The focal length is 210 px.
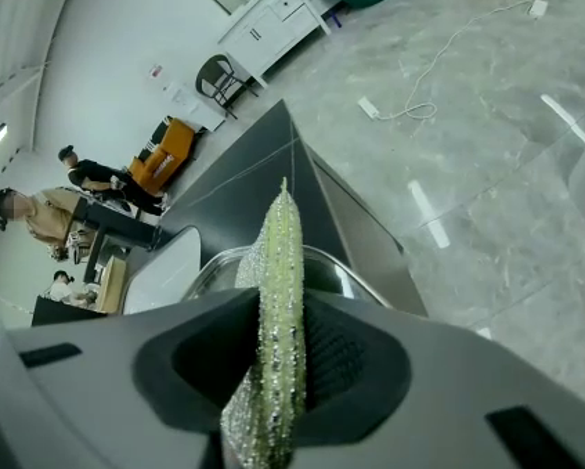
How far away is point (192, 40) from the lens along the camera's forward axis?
1687 mm

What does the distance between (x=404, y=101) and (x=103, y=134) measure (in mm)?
4254

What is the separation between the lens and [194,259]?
0.972 feet

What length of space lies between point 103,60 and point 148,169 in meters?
1.769

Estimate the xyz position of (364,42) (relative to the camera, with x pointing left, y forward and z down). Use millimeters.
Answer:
(-643, 1213, -1532)

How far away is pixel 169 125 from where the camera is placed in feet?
8.089

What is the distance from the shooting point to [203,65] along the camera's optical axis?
6.162 feet

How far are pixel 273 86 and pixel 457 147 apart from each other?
1988 mm

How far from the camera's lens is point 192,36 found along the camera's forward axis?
164.3cm

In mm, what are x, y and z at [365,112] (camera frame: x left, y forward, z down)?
(-456, 1071, -705)

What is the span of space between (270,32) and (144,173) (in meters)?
2.723

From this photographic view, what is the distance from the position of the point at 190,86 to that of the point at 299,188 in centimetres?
316.6

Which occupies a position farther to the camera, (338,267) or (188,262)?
(188,262)

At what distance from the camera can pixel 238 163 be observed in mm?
279

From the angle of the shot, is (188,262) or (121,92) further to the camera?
(121,92)

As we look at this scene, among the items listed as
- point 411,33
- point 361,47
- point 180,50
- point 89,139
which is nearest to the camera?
point 411,33

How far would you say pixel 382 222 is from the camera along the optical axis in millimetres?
884

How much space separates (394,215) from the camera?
0.860 m

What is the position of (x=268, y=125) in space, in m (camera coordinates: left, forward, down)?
(0.031, 0.258, -0.150)

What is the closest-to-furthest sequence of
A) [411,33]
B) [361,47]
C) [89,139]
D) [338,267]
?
[338,267] → [411,33] → [361,47] → [89,139]

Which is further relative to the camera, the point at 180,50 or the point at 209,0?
the point at 180,50

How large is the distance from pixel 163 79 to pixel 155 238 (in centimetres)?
269.5

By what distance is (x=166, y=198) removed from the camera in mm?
2956
